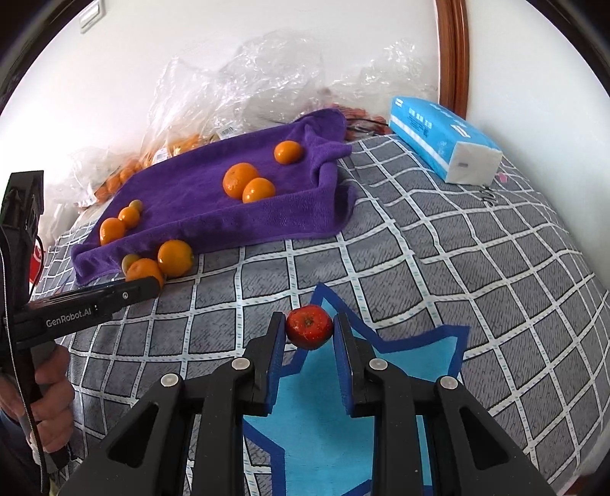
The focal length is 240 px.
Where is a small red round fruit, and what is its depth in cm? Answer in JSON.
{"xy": [308, 324], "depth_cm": 10.9}
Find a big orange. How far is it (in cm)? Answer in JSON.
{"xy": [240, 174], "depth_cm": 22.9}
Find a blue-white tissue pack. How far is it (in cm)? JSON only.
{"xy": [454, 148], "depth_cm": 18.3}
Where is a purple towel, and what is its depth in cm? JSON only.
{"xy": [187, 205], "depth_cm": 26.1}
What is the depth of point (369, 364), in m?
0.078
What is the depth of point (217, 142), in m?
0.317
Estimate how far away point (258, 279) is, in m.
0.174
